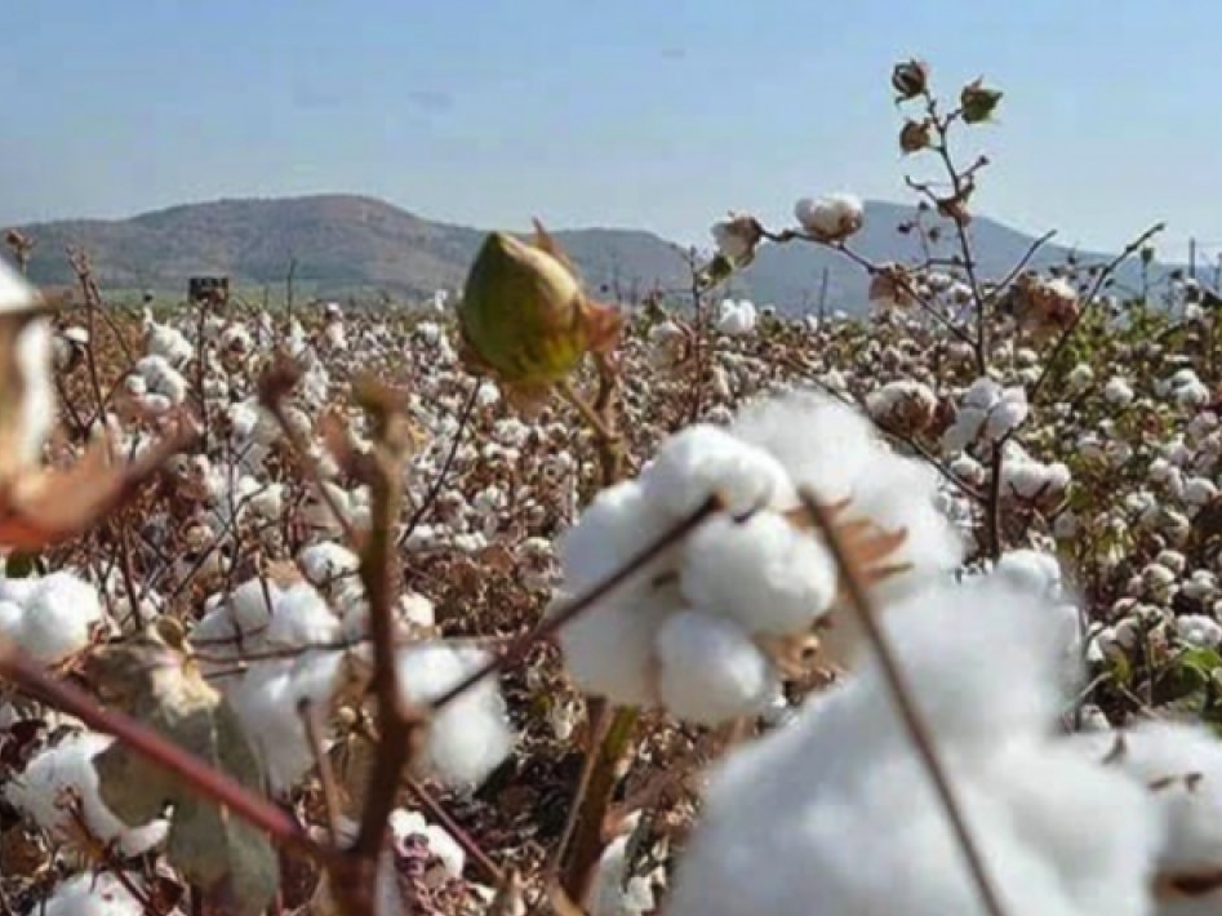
the unopened cotton bud at (529, 315) grasp width: 3.5 centimetres
the unopened cotton bud at (529, 315) depth from viewpoint: 86.6 centimetres
